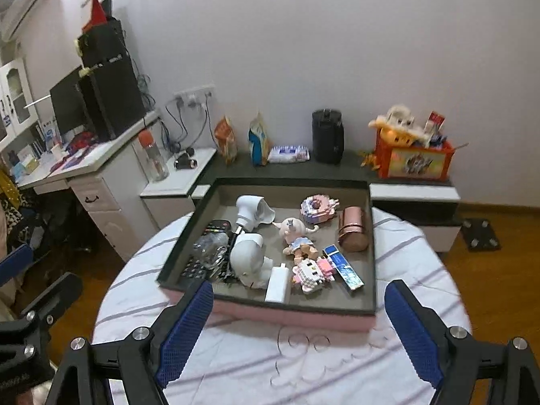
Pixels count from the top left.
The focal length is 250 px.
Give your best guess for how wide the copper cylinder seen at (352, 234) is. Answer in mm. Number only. 38
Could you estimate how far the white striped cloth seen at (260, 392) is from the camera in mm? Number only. 228
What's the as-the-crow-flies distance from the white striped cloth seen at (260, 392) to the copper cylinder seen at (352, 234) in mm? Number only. 239
